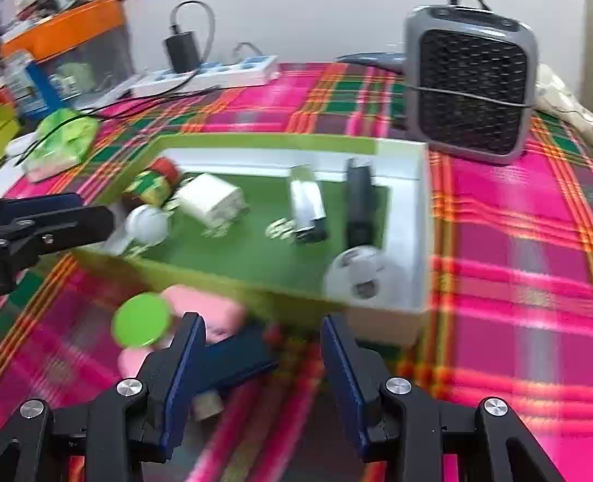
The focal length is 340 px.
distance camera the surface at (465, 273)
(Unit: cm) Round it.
19 cm.
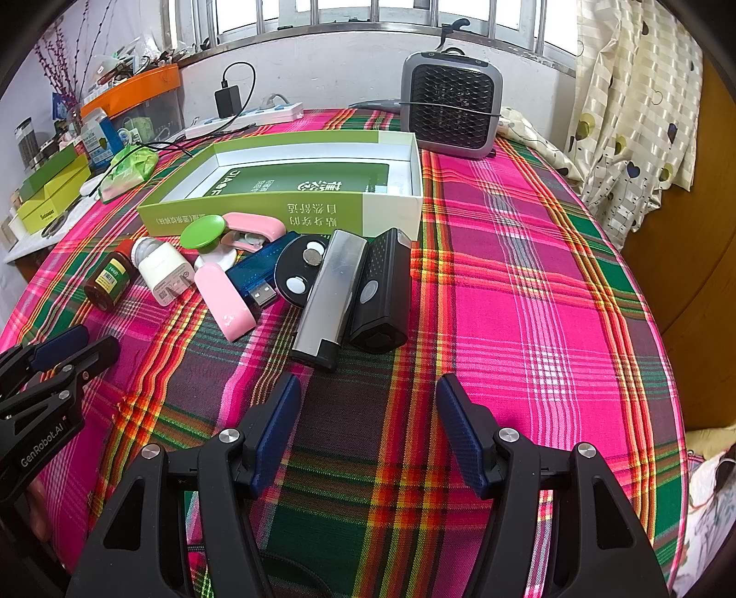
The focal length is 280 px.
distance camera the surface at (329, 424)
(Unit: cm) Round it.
11 cm.
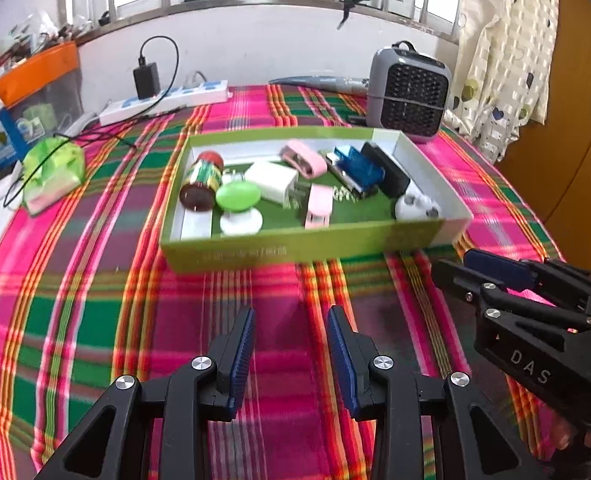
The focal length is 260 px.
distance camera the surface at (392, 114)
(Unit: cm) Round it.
30 cm.
